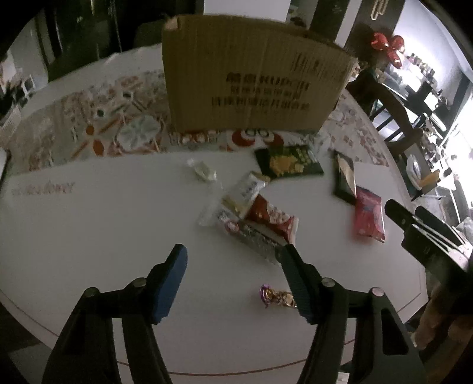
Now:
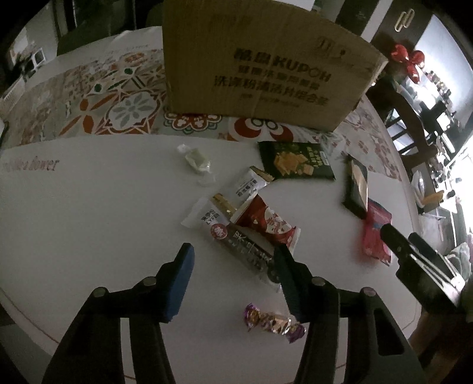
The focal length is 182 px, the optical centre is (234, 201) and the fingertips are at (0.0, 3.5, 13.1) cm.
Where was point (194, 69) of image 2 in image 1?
[193, 94]
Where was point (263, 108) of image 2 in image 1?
[254, 120]
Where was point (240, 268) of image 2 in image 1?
[252, 253]
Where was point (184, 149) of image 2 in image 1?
[192, 163]
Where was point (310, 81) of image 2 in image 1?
[292, 91]
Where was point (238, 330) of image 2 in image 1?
[257, 308]
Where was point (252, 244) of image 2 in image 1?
[260, 233]
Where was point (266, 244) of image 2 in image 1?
[271, 232]
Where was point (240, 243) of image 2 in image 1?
[250, 233]
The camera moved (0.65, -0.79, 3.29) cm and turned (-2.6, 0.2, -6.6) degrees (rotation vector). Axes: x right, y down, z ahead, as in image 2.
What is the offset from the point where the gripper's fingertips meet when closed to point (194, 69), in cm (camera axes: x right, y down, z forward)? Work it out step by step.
Same point in image 1: (193, 94)
Lens distortion: too large to triangulate
Depth by eye ≈ 13.7 cm
Right of the camera ≈ -3.8 cm
Down from the camera ≈ -12.5 cm
From the fingertips = (right, down, depth) - fingertips = (-3.8, -12.5, 13.7) - (0.0, 3.5, 13.1) = (-3.8, -16.0, 0.6) cm
If I closed now, would that point be between the fingertips? no
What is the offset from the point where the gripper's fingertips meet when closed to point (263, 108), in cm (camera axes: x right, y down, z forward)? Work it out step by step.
Same point in image 1: (254, 120)
Lens distortion: too large to triangulate
Depth by eye ≈ 19.3 cm
Right of the camera ≈ 3.4 cm
Down from the camera ≈ -10.9 cm
From the fingertips = (right, down, depth) - fingertips = (3.4, -10.9, 19.3) - (0.0, 3.5, 13.1) = (3.4, -14.4, 6.2) cm
If I closed now, would that point be between the fingertips? no
